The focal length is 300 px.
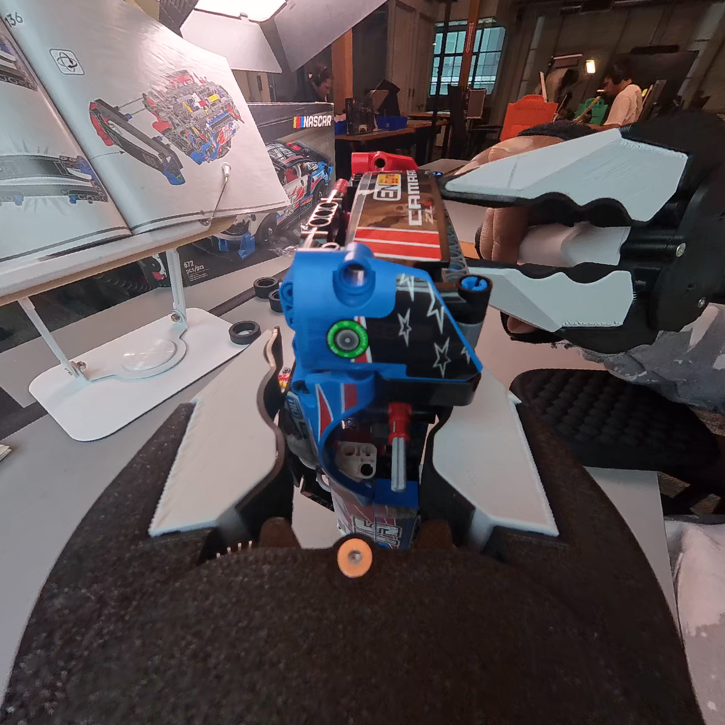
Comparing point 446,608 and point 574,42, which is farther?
point 574,42

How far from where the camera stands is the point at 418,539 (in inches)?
2.28

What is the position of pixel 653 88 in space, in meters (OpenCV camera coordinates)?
(2.742, -2.575, 2.863)

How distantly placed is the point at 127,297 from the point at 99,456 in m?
1.98

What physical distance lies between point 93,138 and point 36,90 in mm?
38

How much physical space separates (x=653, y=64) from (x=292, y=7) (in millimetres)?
6086

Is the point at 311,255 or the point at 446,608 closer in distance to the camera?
the point at 446,608

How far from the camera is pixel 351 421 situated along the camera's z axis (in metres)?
0.10

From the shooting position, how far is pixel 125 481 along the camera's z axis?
68 millimetres

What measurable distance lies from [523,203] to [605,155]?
0.03m

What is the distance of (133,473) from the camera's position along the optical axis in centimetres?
7.0

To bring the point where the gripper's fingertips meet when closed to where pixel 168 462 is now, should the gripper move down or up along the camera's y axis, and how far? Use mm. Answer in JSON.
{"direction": "down", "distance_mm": 38}

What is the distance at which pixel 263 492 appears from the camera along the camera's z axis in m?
0.07

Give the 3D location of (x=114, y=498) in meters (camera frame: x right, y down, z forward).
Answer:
(-0.052, 0.029, 0.064)

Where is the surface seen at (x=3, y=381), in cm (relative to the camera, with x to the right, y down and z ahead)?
(-44.4, 2.3, 37.7)

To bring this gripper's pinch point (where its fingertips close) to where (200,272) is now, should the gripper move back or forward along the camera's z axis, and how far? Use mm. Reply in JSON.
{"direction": "forward", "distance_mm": 419}

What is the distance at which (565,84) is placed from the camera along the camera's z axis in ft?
12.36

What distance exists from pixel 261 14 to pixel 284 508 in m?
0.78

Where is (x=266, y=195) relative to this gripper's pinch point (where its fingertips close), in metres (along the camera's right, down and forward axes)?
(-0.138, -0.225, 0.283)

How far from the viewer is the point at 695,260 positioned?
135 millimetres

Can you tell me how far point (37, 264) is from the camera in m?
0.24

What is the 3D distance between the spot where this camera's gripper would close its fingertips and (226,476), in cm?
9.8

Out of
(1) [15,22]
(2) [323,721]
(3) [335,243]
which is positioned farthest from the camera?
(1) [15,22]

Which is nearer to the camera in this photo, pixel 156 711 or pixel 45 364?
pixel 156 711

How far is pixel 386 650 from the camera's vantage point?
1.65 inches

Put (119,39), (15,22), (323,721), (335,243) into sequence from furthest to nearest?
(119,39) > (15,22) > (335,243) > (323,721)

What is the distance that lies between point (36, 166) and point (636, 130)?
38.0cm
